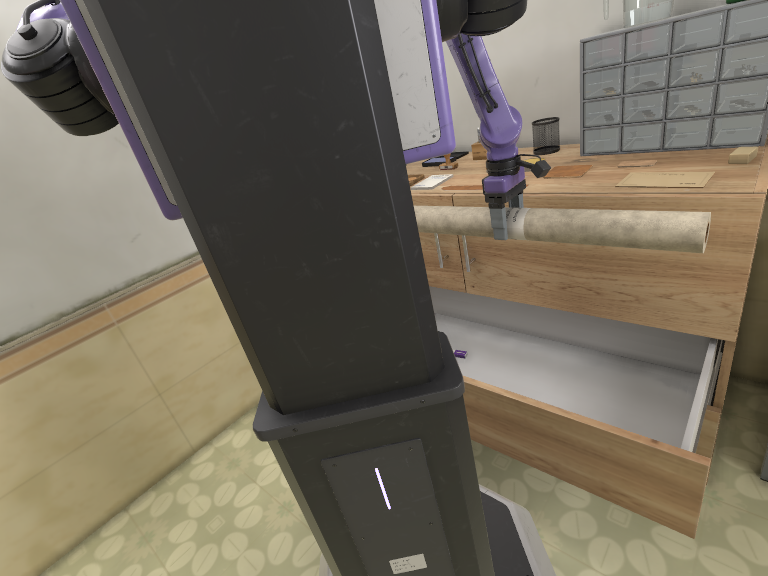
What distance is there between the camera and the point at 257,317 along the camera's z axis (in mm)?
387

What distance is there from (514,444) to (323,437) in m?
0.646

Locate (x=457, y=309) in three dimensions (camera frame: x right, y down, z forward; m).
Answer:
(0.263, 0.077, 1.471)

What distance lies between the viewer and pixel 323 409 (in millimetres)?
436

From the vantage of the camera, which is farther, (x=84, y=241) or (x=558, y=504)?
(x=84, y=241)

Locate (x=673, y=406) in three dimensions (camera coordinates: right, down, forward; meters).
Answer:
(0.679, 0.278, 0.965)

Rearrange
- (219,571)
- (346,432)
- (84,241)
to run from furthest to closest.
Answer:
(84,241) → (219,571) → (346,432)

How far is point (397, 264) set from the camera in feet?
1.227

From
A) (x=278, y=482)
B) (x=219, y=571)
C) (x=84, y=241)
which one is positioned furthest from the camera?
(x=278, y=482)

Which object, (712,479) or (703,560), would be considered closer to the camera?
(703,560)

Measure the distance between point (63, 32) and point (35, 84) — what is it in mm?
64

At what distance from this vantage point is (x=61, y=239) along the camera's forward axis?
1.220 meters

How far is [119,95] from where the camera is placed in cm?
39.8

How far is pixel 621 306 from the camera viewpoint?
986 millimetres

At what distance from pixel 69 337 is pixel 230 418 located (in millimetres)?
683

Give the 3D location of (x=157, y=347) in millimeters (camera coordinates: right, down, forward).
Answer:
(-801, 210, 1454)

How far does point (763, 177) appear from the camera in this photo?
0.792 meters

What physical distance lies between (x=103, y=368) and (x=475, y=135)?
5.034 feet

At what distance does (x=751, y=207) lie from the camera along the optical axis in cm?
74.2

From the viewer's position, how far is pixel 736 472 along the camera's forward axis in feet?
3.619

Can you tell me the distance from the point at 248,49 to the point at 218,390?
5.207 ft

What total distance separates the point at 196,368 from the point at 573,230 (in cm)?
139.9

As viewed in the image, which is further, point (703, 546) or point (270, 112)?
point (703, 546)
